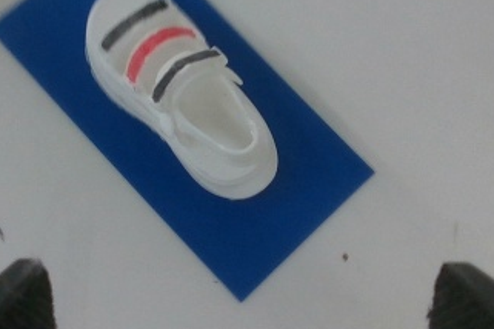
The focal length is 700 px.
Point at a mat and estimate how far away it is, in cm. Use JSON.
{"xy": [314, 194], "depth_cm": 37.0}
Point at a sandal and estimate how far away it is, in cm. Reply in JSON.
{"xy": [183, 96], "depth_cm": 33.2}
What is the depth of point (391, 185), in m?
0.37
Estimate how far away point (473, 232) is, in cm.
37.0
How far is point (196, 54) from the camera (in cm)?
33.7
